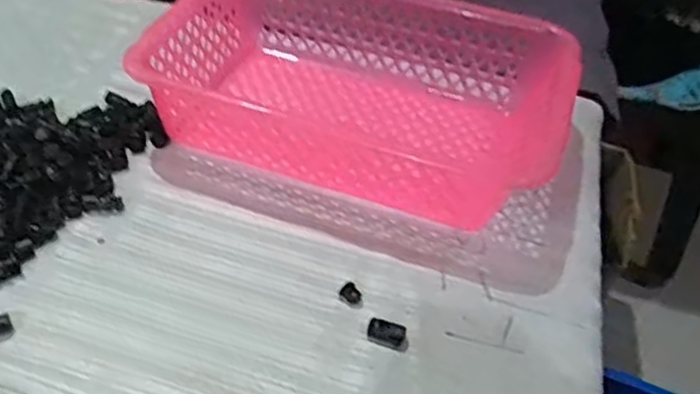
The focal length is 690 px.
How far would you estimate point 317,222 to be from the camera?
484 millimetres

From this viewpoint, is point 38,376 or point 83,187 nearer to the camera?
point 38,376

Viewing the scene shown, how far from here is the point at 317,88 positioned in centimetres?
58.8

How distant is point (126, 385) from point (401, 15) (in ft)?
1.20

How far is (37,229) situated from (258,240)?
0.482ft

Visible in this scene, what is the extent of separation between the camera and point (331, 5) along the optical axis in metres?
0.59

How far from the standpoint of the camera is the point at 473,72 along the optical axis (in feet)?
1.88

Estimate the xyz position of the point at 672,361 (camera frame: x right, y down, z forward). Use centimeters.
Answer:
(45.2, 23.7, 103.5)

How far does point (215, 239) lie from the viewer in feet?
1.52

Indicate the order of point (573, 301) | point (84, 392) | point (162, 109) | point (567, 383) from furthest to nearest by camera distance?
point (162, 109), point (573, 301), point (567, 383), point (84, 392)

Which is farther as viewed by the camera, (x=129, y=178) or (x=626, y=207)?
(x=626, y=207)

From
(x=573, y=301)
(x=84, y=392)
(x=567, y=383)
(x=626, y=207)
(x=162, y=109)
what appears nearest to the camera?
(x=84, y=392)

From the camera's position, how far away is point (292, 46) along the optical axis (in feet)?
2.02

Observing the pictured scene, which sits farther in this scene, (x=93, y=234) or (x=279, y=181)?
(x=279, y=181)

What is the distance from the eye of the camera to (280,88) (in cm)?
58.2

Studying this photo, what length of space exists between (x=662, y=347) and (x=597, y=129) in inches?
23.08

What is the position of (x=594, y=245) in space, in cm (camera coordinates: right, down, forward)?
(16.2, 3.4, 48.9)

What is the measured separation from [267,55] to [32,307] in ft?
1.02

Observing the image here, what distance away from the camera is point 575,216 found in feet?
1.66

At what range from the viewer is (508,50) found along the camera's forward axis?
1.802ft

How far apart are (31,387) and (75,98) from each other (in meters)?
0.27

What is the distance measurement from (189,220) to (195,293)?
65mm

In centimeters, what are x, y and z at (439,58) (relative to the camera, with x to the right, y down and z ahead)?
(6.9, -11.0, 58.0)
